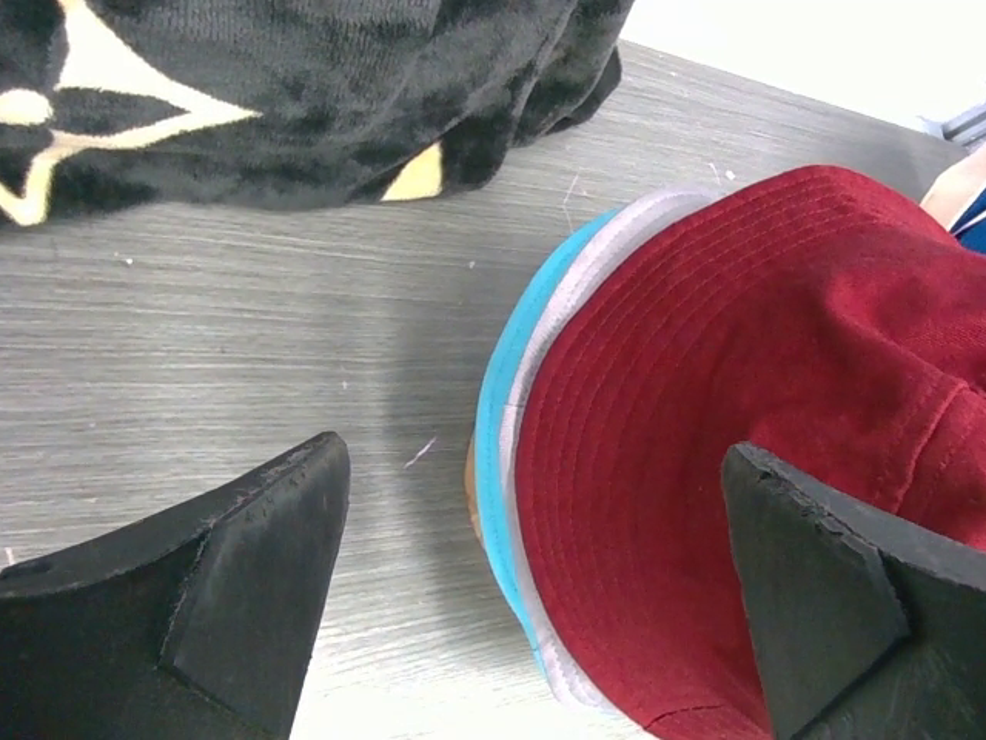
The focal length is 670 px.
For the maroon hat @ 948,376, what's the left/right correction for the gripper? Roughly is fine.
Right by 10 cm.

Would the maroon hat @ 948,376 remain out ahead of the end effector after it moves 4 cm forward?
No.

